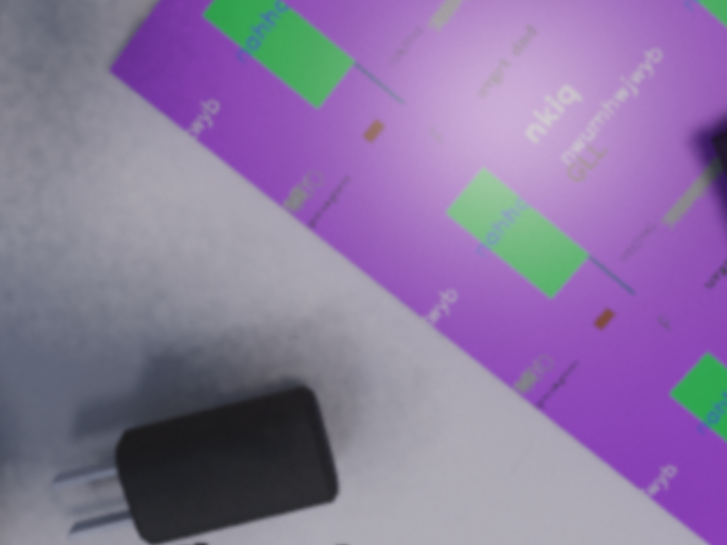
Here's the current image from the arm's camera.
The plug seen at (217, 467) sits 211 mm from the camera.
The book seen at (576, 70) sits 207 mm from the camera.
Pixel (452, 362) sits 229 mm from the camera.
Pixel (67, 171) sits 216 mm from the camera.
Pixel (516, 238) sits 213 mm from the camera.
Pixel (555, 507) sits 237 mm from the camera.
